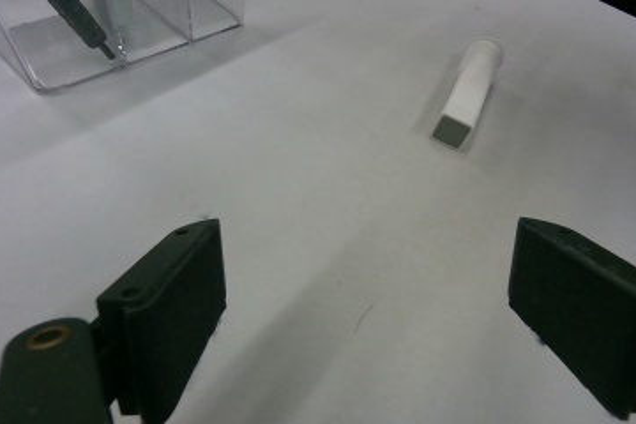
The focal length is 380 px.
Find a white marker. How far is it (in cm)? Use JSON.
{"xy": [484, 55], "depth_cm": 24.6}
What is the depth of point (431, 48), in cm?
28.4
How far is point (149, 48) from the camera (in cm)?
20.7
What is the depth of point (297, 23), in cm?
26.4
